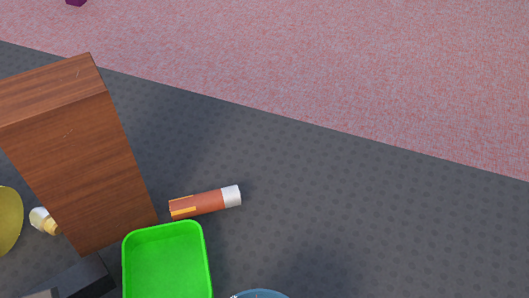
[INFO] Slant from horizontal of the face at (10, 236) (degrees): 90
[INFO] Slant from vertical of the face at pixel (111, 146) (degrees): 0
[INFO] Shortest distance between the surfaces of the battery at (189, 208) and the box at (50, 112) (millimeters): 14
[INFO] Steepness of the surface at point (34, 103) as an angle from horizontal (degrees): 0
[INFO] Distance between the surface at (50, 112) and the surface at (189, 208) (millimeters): 173
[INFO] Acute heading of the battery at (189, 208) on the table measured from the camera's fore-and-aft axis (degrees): 76
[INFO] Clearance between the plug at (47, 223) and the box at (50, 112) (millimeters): 4
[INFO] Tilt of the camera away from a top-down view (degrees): 40
